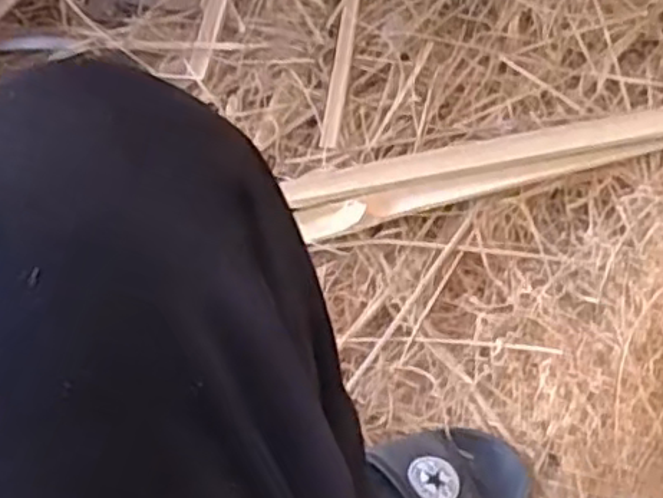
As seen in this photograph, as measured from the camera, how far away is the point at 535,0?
795mm

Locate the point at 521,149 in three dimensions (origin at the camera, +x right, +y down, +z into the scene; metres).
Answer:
(0.176, -0.091, 0.723)

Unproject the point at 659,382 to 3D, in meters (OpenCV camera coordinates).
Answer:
(0.277, 0.113, 0.650)

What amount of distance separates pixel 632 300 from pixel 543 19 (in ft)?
1.009

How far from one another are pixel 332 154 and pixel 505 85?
18.4cm

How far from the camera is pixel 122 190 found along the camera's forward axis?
0.699 feet

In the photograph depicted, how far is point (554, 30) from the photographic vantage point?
781 mm

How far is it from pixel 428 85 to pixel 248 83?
179mm

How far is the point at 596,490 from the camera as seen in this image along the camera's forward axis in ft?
2.113

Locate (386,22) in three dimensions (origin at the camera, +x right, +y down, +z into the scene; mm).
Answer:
(60, -234, 834)

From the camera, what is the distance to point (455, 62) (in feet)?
2.610

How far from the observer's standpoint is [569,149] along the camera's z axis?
0.717 m

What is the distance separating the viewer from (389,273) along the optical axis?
0.744 m

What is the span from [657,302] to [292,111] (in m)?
0.401

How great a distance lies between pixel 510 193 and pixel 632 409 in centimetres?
22.4

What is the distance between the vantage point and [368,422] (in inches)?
28.62

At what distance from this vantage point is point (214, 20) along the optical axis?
2.846ft

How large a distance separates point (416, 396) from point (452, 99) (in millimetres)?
289

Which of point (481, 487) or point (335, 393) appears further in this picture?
point (481, 487)
